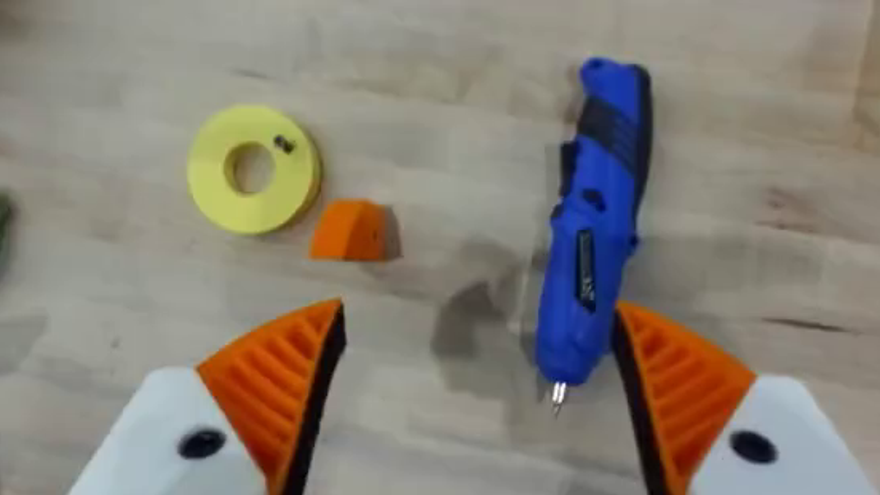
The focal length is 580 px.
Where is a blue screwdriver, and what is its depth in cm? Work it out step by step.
Position in the image: (606, 157)
Opposite edges: (572, 386), (618, 63)
Apparent size = sqrt((618 - 572)^2 + (386 - 63)^2) = 326 px
Real size: about 19.7 cm
Depth = focal length * real size / apparent size = 580 * 19.7 / 326 = 35.0 cm
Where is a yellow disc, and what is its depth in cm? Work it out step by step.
Position in the image: (254, 213)
Opposite edges: (189, 170), (320, 170)
Apparent size = 320 - 189 = 131 px
Real size: about 9.2 cm
Depth = focal length * real size / apparent size = 580 * 9.2 / 131 = 40.7 cm
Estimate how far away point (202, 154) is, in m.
0.400
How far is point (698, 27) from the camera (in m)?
0.382
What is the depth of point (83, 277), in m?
0.425
